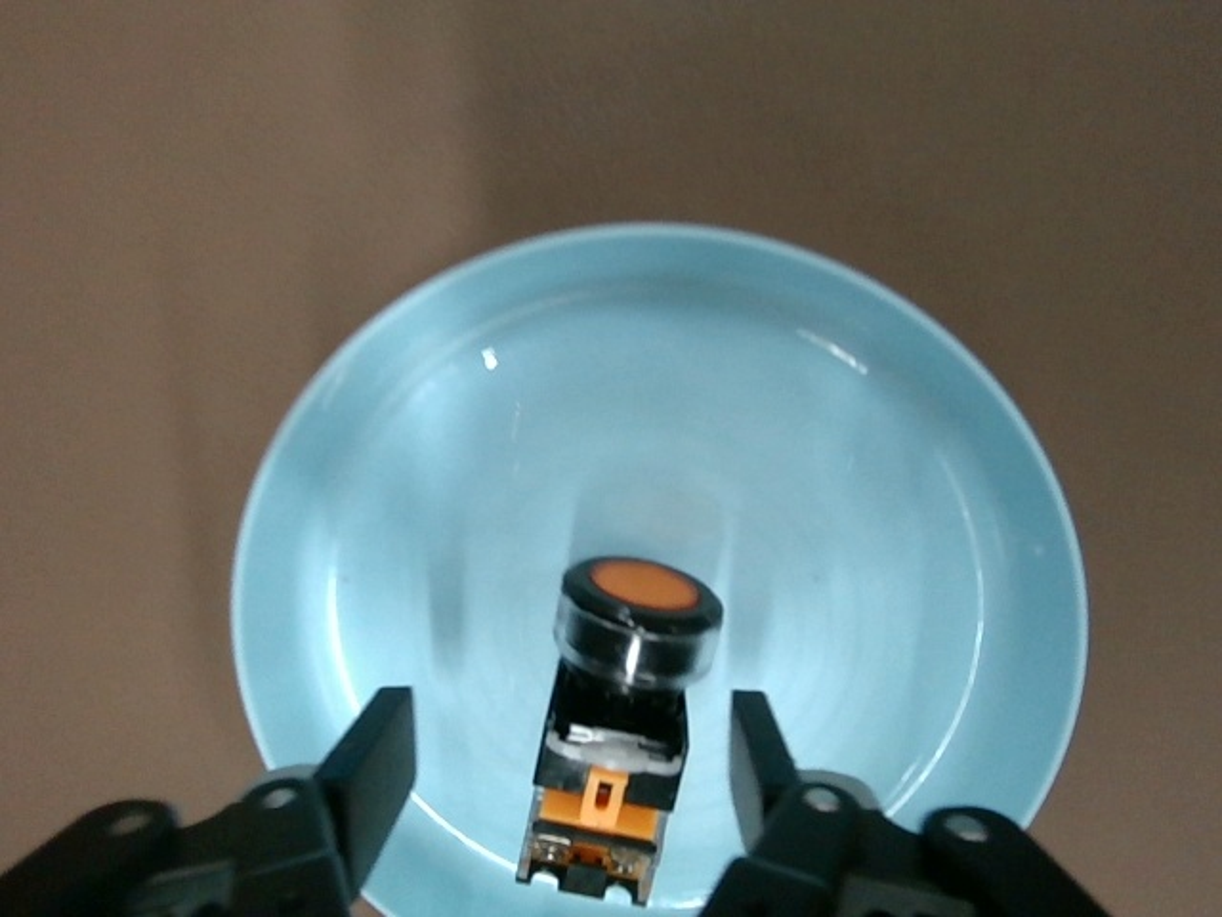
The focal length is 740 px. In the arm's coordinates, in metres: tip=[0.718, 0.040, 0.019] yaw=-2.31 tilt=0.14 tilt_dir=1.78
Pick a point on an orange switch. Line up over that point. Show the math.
Orange switch: pixel (615, 736)
Where the gripper would land: (570, 746)
Offset right in the image ≈ 0.012 m
Offset up in the image ≈ 0.014 m
Image right, in the arm's axes = (cos(yaw), sin(yaw)) = (cos(-2.31), sin(-2.31)) = (-0.674, -0.739)
Image up, in the arm's axes = (-sin(yaw), cos(yaw)) = (0.739, -0.674)
Move = offset right × image right + offset up × image up = 0.012 × (-0.674, -0.739) + 0.014 × (0.739, -0.674) = (0.002, -0.018) m
New position = tip + move = (0.718, 0.040) + (0.002, -0.018) = (0.720, 0.022) m
Distance to move = √(0.002² + (-0.018)²) = 0.018 m
Lined up before moving (within 0.02 m)? 0.018 < 0.02, so yes
